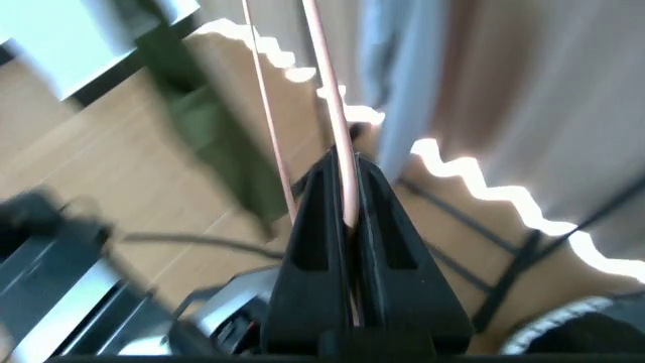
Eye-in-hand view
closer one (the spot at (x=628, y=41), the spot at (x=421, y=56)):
The spot at (x=421, y=56).
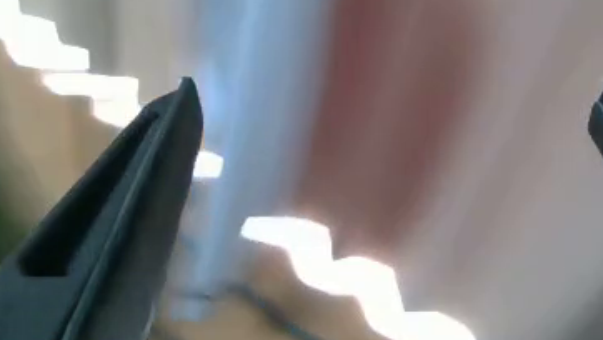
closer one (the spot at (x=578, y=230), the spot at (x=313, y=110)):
The spot at (x=578, y=230).
